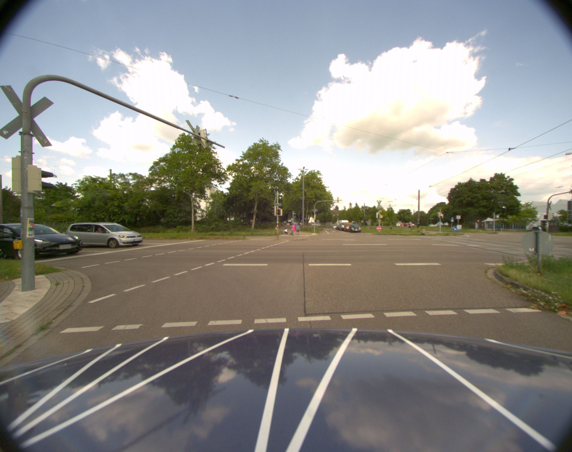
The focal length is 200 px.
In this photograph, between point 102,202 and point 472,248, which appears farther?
point 102,202

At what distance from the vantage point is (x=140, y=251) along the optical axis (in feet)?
38.9

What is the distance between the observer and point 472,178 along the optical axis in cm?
4726

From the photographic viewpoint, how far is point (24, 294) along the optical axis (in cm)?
461

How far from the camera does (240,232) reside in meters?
28.9

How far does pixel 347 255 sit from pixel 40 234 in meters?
15.3

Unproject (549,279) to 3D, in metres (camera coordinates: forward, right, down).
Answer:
(4.89, 6.37, 1.24)

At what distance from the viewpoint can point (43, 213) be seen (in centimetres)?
3871

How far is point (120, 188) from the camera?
3406 centimetres

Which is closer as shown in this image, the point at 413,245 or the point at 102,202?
the point at 413,245

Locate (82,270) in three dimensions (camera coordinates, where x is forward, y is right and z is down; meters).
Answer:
(7.37, -7.52, 1.54)

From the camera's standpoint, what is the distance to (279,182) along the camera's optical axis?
3255 cm

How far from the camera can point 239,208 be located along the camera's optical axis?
36794mm

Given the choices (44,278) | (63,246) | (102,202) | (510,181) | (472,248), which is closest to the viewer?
(44,278)

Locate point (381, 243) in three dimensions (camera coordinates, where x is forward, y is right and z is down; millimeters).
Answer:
(15479, 7250, 1157)

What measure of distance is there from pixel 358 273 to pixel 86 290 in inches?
299

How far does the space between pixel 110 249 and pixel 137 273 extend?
8.04 m

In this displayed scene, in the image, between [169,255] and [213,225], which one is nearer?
[169,255]

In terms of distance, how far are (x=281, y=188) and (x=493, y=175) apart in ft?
167

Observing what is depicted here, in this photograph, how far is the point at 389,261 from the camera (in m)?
8.22

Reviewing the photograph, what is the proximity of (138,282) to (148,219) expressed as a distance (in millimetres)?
34136

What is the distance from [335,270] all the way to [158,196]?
1398 inches

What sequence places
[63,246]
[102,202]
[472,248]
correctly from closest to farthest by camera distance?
[63,246] → [472,248] → [102,202]
